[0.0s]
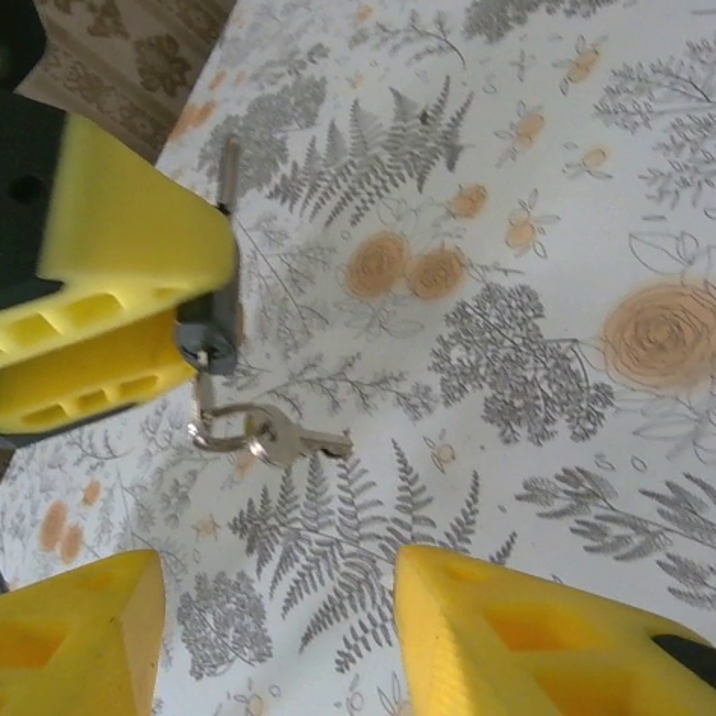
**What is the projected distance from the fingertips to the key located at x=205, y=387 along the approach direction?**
62 millimetres

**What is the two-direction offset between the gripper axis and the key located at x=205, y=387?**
left 17 millimetres; up 1 millimetre

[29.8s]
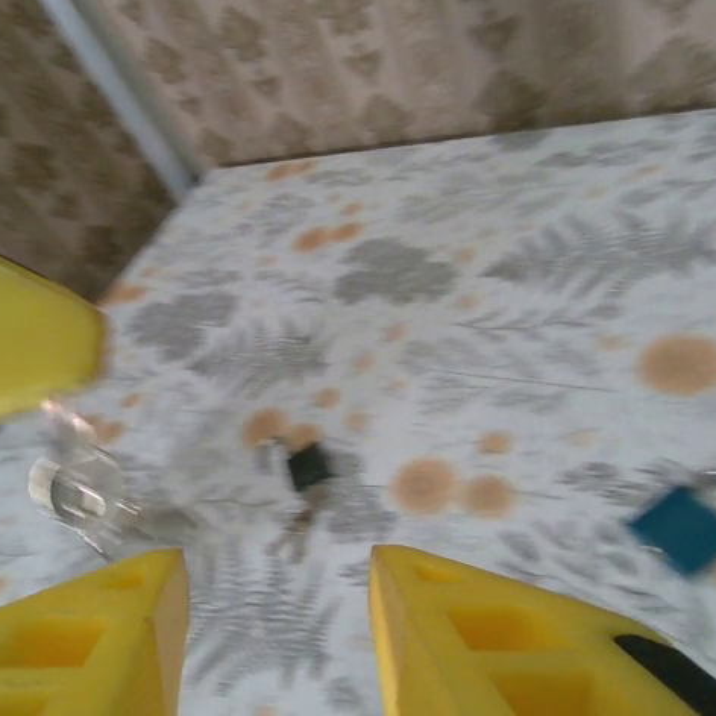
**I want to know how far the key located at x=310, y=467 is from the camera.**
424 millimetres

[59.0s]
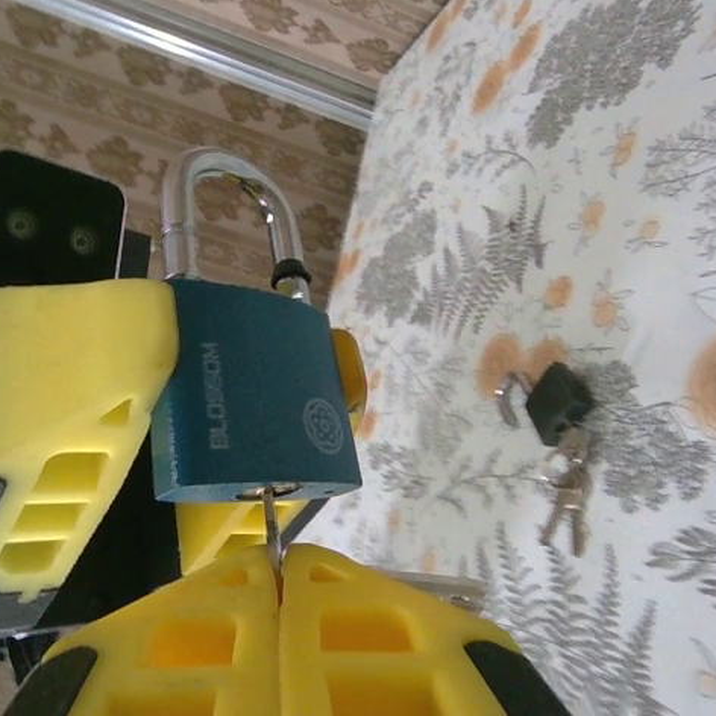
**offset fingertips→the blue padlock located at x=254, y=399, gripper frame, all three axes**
left 4 millimetres; up 25 millimetres; forward 12 millimetres

